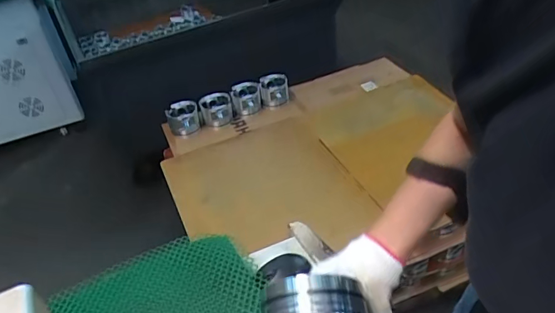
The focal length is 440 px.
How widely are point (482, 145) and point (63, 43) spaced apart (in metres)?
2.362

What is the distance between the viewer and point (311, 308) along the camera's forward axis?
42.1cm

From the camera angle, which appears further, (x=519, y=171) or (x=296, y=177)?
(x=296, y=177)

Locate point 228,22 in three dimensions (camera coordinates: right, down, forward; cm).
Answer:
(-18.4, -50.5, 166.7)

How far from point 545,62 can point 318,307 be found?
0.938ft

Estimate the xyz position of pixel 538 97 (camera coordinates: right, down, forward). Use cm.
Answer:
(14.8, -3.3, 25.0)

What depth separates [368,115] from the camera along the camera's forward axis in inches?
68.40

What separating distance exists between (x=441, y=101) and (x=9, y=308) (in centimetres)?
168.7

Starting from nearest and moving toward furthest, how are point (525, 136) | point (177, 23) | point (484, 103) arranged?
point (525, 136) → point (484, 103) → point (177, 23)

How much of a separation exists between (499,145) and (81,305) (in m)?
0.621

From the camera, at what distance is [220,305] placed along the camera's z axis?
25.79 inches

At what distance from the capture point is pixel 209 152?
1.467m

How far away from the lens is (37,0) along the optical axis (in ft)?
6.379

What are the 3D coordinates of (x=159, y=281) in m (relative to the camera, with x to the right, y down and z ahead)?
(-0.185, 0.195, 0.692)

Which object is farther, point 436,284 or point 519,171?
point 436,284

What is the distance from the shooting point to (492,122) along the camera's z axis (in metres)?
0.284

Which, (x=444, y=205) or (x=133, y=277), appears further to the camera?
(x=133, y=277)

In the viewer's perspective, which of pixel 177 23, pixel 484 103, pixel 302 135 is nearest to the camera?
pixel 484 103

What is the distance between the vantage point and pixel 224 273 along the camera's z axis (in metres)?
0.696

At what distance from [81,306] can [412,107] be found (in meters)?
1.284

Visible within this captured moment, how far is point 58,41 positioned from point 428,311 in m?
2.044

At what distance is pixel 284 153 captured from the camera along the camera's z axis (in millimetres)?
1685

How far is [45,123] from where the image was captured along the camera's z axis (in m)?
2.257
